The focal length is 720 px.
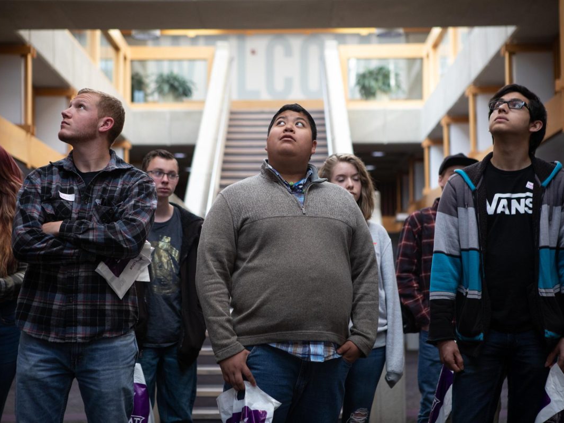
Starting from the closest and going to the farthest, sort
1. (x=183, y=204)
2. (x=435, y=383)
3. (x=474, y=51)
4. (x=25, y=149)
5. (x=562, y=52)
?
(x=435, y=383) → (x=562, y=52) → (x=183, y=204) → (x=25, y=149) → (x=474, y=51)

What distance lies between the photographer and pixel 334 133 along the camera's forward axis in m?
11.7

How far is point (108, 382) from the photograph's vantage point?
266cm

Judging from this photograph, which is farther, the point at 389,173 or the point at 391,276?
the point at 389,173

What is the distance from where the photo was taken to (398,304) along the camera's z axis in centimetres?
379

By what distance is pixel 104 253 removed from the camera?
2670 mm

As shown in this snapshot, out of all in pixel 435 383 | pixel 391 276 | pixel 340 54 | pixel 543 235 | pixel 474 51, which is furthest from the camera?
pixel 340 54

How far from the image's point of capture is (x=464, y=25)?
29.7 feet

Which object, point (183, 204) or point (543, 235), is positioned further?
point (183, 204)

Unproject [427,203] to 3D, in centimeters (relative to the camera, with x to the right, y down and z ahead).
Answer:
(337, -19, 1667)

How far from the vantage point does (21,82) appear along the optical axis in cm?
1164

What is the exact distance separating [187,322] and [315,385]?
1.49 metres

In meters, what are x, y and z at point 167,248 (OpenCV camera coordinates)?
(-0.67, 0.22, 4.25)

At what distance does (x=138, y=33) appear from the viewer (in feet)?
62.8

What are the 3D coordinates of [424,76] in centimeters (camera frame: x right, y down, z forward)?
(368, -347, 1861)

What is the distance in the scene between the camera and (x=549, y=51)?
10.4 metres

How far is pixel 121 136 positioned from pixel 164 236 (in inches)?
545

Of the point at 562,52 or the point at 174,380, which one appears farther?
the point at 562,52

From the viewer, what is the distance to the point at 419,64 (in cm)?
1856

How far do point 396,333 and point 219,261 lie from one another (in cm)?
127

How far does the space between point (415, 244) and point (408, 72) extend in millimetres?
14501

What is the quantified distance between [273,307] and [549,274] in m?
1.07

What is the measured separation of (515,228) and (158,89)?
16734 mm
